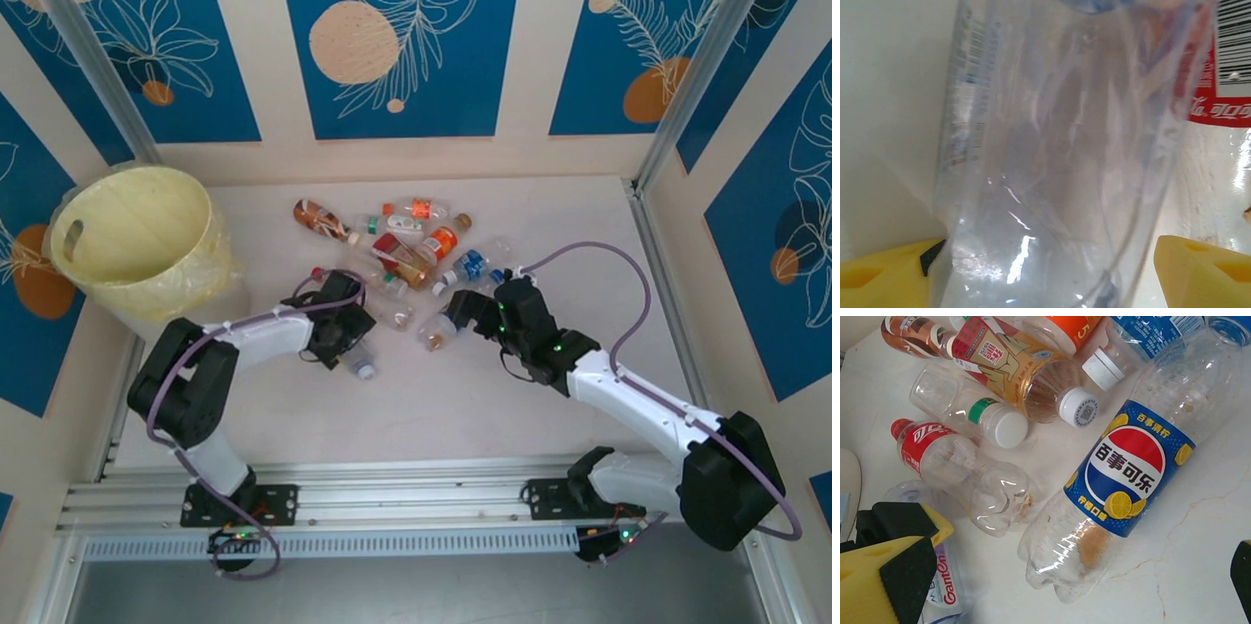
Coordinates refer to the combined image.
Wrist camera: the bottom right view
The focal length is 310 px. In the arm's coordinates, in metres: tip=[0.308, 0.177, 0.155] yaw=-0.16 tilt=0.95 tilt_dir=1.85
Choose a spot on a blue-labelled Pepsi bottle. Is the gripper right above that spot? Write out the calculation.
Blue-labelled Pepsi bottle: pixel (1130, 468)
Spot straight below the gripper: (1187, 556)
Error right in the image ≈ -0.015 m
Error up in the image ≈ 0.051 m
Image right, in the arm's axes = (cos(yaw), sin(yaw)) = (cos(-0.16), sin(-0.16)) = (0.987, -0.159)
Image up, in the arm's axes = (-sin(yaw), cos(yaw)) = (0.159, 0.987)
Move = error right × image right + error up × image up = -0.015 × (0.987, -0.159) + 0.051 × (0.159, 0.987) = (-0.007, 0.053) m
Goal = tip + move = (0.308, 0.177) + (-0.007, 0.053) = (0.301, 0.230) m
Length of the move = √((-0.007)² + 0.053²) = 0.053 m
Lined up (within 0.02 m)? 0.053 ≥ 0.02, so no
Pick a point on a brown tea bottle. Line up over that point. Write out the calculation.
Brown tea bottle: pixel (1018, 375)
Spot straight below the gripper: (1187, 556)
Error right in the image ≈ -0.107 m
Error up in the image ≈ 0.141 m
Image right, in the arm's axes = (cos(yaw), sin(yaw)) = (cos(-0.16), sin(-0.16)) = (0.987, -0.159)
Image up, in the arm's axes = (-sin(yaw), cos(yaw)) = (0.159, 0.987)
Move = error right × image right + error up × image up = -0.107 × (0.987, -0.159) + 0.141 × (0.159, 0.987) = (-0.083, 0.156) m
Goal = tip + move = (0.308, 0.177) + (-0.083, 0.156) = (0.225, 0.333) m
Length of the move = √((-0.083)² + 0.156²) = 0.177 m
Lined up to begin with (within 0.02 m)? 0.177 ≥ 0.02, so no
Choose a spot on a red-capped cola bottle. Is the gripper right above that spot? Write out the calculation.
Red-capped cola bottle: pixel (949, 464)
Spot straight below the gripper: (1187, 556)
Error right in the image ≈ -0.204 m
Error up in the image ≈ 0.082 m
Image right, in the arm's axes = (cos(yaw), sin(yaw)) = (cos(-0.16), sin(-0.16)) = (0.987, -0.159)
Image up, in the arm's axes = (-sin(yaw), cos(yaw)) = (0.159, 0.987)
Move = error right × image right + error up × image up = -0.204 × (0.987, -0.159) + 0.082 × (0.159, 0.987) = (-0.188, 0.113) m
Goal = tip + move = (0.308, 0.177) + (-0.188, 0.113) = (0.120, 0.290) m
Length of the move = √((-0.188)² + 0.113²) = 0.219 m
Lined up (within 0.02 m)? 0.219 ≥ 0.02, so no
